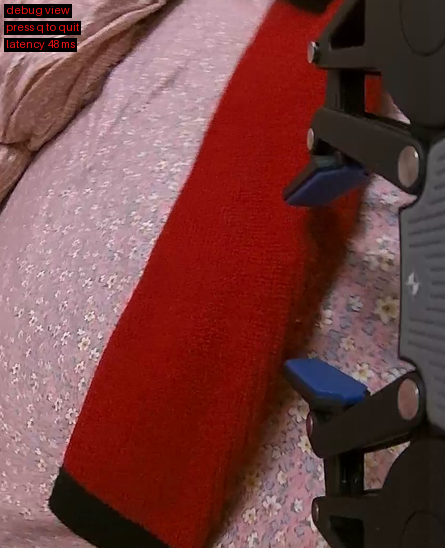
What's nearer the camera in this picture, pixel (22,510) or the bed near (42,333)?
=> pixel (22,510)
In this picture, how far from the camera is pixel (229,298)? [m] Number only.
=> 0.187
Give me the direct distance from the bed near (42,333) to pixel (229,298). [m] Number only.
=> 0.207
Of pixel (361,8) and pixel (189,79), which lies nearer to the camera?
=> pixel (361,8)
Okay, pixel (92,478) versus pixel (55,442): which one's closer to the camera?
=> pixel (92,478)
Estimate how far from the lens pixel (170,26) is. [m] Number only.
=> 0.487
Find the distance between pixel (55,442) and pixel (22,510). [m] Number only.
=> 0.078
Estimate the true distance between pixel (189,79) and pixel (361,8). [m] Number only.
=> 0.328
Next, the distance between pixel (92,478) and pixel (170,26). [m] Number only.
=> 0.558
